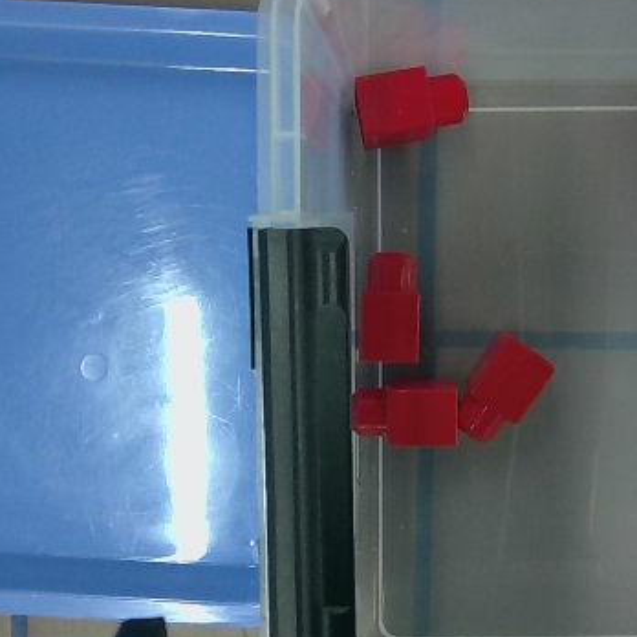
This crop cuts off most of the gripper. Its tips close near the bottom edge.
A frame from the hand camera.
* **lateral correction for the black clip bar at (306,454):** left
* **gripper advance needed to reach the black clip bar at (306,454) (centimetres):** 14.5
